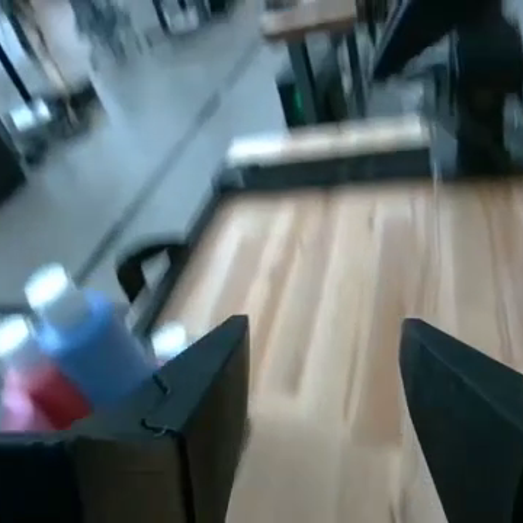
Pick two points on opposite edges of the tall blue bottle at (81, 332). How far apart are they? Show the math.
Physical size ≈ 4.7 cm
Endpoints: (52, 359), (113, 305)
Size in pixels = √((113 - 52)² + (359 - 305)²) = 81 px
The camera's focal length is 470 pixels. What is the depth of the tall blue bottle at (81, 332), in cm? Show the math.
Distance = focal length · physical size / size in pixels = 470 · 4.7 / 81 = 27.3 cm
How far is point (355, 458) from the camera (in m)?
0.361
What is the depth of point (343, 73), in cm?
245.6
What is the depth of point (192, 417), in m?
0.064
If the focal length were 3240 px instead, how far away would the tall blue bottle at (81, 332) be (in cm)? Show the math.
Distance = focal length · physical size / size in pixels = 3240 · 4.7 / 81 = 188.0 cm
